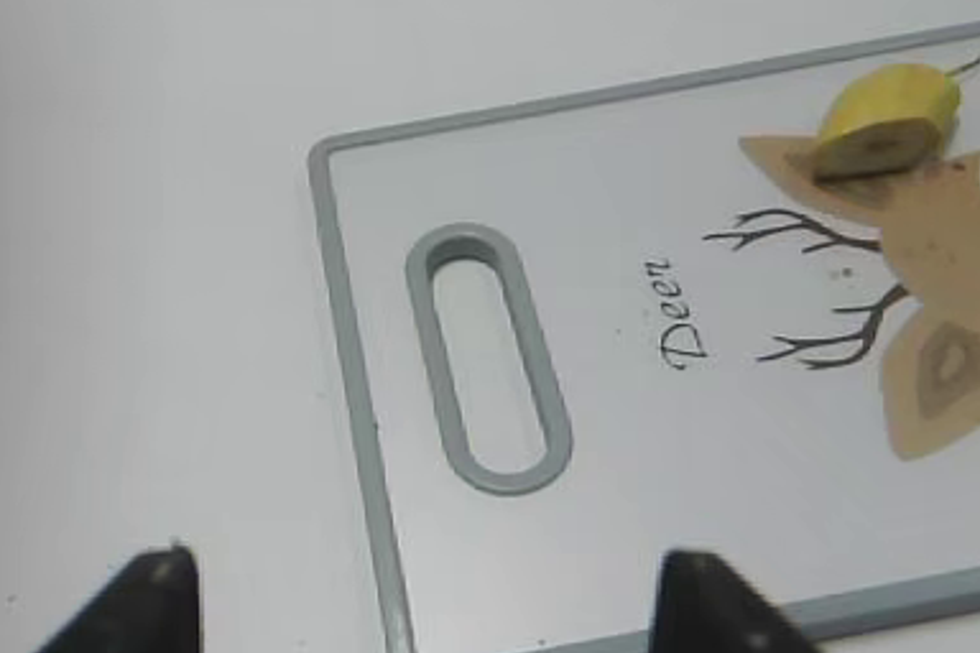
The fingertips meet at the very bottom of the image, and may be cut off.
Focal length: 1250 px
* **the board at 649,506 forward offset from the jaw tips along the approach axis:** 230 mm
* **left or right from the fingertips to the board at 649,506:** right
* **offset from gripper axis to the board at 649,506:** 70 mm to the right, 113 mm down
